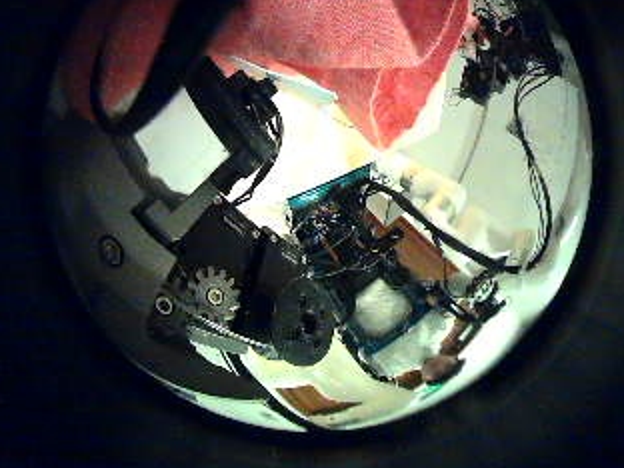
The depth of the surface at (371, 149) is 366 millimeters.
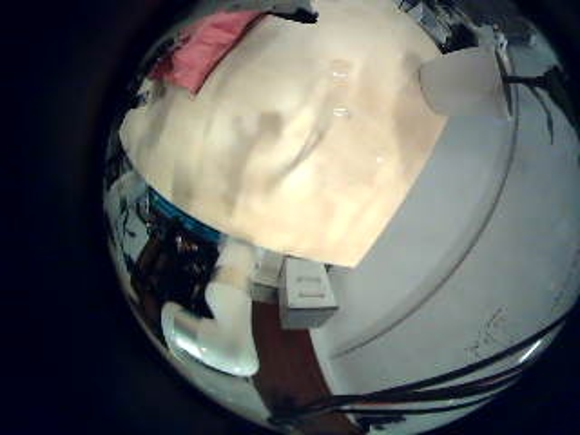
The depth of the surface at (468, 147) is 620 millimeters.
